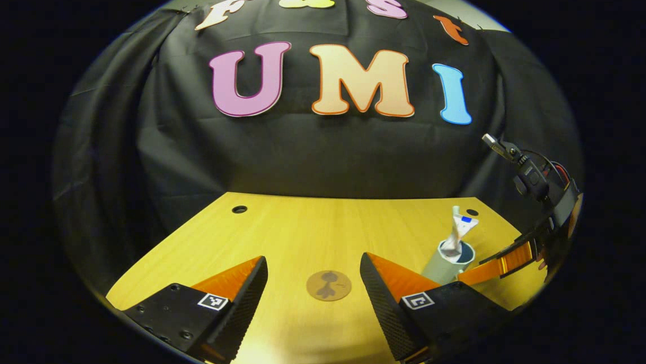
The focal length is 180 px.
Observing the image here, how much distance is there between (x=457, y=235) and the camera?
9.09 inches

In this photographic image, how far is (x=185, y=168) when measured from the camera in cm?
59.6

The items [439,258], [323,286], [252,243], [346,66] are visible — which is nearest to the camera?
[439,258]

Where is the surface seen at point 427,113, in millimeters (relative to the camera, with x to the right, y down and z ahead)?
(380, -277, 529)

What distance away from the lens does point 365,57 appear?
481 mm

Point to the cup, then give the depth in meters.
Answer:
[445,264], 0.218 meters

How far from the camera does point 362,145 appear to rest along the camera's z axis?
59.5cm

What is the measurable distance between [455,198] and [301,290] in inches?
29.17

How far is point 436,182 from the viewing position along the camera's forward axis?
628 mm

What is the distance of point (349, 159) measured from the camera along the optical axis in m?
0.622

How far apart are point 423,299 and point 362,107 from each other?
0.597 meters

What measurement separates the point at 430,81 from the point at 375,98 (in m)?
0.262

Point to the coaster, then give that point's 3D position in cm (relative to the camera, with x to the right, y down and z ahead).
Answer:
[328,285], at (1.2, 22.1, 28.7)

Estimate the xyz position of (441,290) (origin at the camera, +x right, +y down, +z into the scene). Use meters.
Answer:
(0.068, 0.069, 0.067)

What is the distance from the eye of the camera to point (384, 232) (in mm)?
455

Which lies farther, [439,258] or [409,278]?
[439,258]

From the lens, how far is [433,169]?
0.602 meters

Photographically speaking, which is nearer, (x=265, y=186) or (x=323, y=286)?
(x=323, y=286)

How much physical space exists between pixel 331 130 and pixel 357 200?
30.1cm
